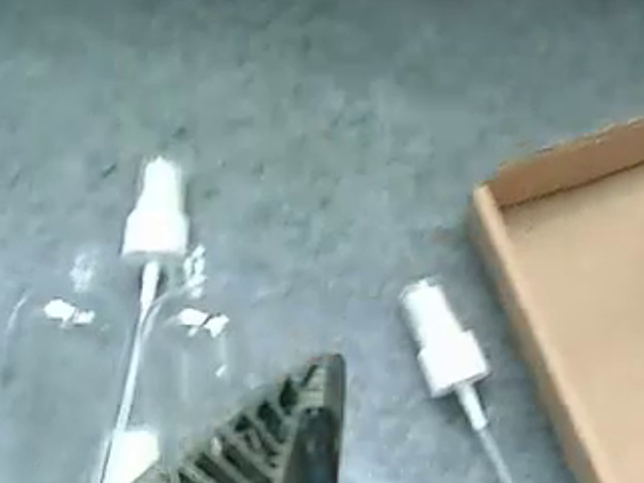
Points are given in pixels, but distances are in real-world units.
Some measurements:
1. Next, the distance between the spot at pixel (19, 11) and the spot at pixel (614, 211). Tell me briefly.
Just about 10.3 inches.
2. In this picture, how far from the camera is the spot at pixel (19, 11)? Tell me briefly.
Estimated at 15.5 inches.
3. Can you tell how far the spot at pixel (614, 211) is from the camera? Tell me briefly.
It's about 13.9 inches away.
